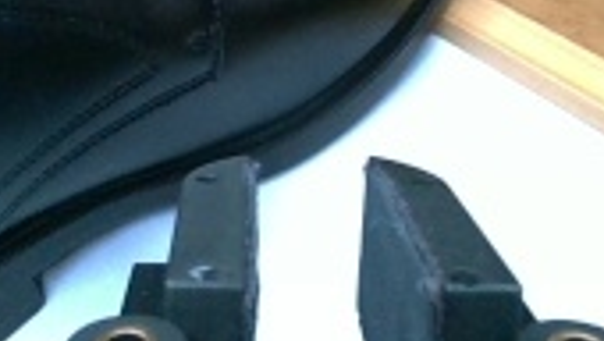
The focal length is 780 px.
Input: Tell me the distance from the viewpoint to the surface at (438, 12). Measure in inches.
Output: The camera is 10.9 in from the surface at (438, 12).
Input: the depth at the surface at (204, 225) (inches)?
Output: Close to 3.4 in.
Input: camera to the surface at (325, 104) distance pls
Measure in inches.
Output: 9.6 in or so.
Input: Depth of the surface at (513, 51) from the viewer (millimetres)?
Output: The camera is 267 mm from the surface at (513, 51).
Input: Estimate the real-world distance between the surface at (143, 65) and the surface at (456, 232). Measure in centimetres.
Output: They're about 11.7 cm apart.
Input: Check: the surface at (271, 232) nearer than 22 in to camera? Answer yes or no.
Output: yes
